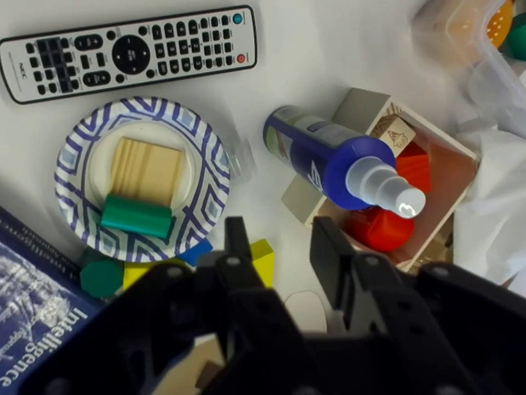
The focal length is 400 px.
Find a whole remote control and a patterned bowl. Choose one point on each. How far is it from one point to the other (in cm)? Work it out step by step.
Whole remote control: pixel (127, 54), depth ≈ 32.3 cm
Patterned bowl: pixel (207, 212), depth ≈ 37.5 cm
Offset across the image ≈ 14.4 cm
Depth offset = 37.5 - 32.3 = 5.2 cm
Straight-line distance = √(offset across the image² + depth offset²) = √(14.4² + 5.2²) = 15.3 cm
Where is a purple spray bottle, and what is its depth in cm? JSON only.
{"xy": [316, 147], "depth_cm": 28.1}
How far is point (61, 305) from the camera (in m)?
0.366
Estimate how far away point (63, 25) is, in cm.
32.2
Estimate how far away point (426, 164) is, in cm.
39.5
